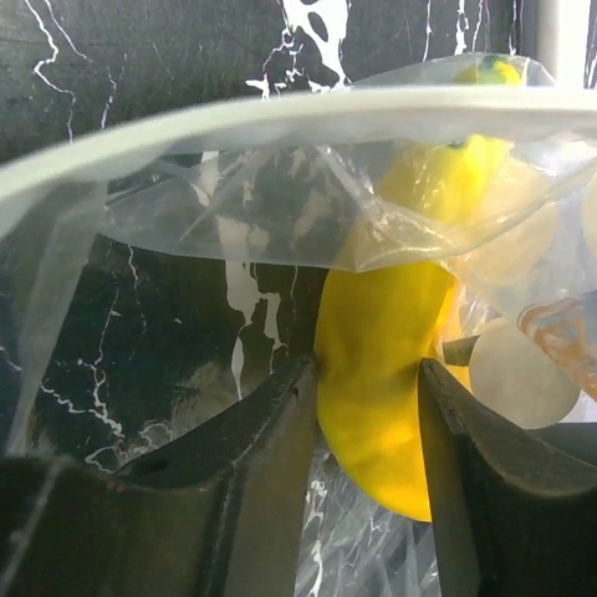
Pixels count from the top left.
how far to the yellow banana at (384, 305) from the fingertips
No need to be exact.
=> 2 cm
